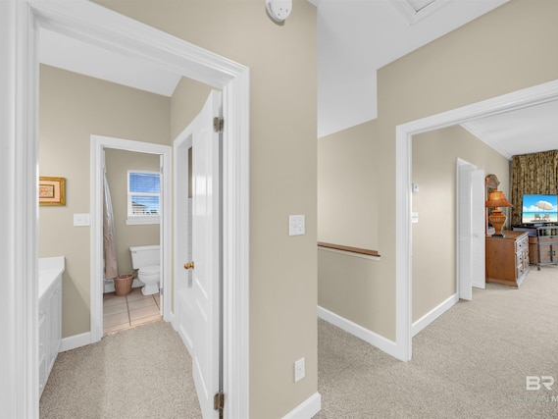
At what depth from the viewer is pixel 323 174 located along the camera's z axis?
177 inches

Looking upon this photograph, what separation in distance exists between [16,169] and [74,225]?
1955 millimetres

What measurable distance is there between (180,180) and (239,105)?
1.65 m

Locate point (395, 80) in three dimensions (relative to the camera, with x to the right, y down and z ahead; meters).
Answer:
(1.03, -1.13, 2.17)

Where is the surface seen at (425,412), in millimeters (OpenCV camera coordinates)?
(943, 1310, 1582)

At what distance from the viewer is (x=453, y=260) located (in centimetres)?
336

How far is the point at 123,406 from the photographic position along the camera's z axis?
163 cm

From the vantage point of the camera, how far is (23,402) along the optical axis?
2.51 feet

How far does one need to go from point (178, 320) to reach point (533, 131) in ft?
20.5

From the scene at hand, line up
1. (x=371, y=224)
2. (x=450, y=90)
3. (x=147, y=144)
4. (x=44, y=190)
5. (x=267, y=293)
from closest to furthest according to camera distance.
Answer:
(x=267, y=293)
(x=450, y=90)
(x=44, y=190)
(x=147, y=144)
(x=371, y=224)

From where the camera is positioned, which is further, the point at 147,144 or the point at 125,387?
the point at 147,144

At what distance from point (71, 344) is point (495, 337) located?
4.16 metres

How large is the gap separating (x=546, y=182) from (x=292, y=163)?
7.40 metres

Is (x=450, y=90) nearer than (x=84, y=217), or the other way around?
(x=450, y=90)

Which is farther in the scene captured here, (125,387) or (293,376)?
(125,387)

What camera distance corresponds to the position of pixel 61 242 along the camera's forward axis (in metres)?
2.27

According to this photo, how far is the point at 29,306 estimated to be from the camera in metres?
0.78

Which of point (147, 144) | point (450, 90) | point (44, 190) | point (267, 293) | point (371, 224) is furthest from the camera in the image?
point (371, 224)

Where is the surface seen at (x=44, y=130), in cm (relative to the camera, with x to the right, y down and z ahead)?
(-211, -71, 219)

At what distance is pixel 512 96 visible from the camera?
1.50m

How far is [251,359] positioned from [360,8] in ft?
7.31

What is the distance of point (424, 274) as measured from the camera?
2760mm

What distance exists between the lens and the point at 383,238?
226 centimetres
